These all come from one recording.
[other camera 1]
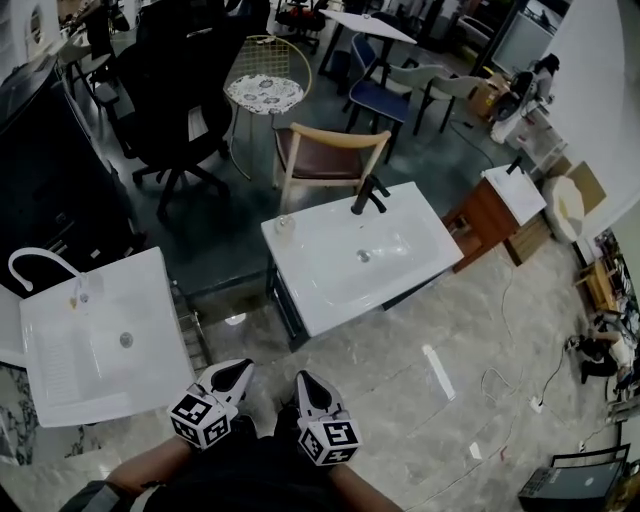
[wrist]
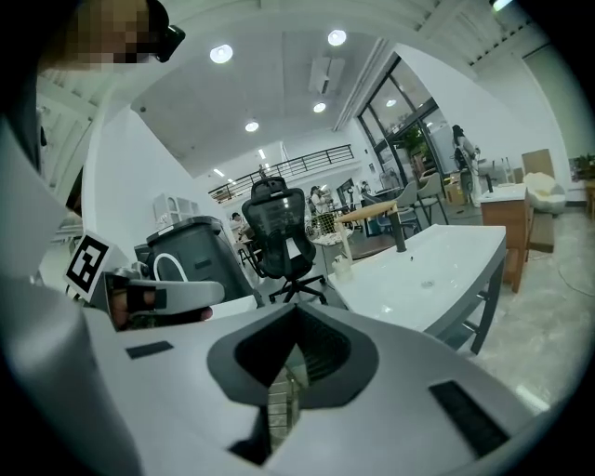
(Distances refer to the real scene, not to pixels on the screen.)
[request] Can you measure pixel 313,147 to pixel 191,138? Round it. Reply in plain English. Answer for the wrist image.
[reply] Roughly 496 cm in a straight line.
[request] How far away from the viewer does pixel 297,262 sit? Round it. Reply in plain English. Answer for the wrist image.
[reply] It's roughly 111 cm from the lens.
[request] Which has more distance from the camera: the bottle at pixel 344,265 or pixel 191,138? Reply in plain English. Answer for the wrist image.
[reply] Pixel 191,138 is further away.
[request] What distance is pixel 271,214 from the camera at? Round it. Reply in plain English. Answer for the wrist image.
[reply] I'd estimate 106 cm.
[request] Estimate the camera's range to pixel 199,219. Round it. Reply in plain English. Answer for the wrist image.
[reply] The camera is 86 cm from pixel 199,219.
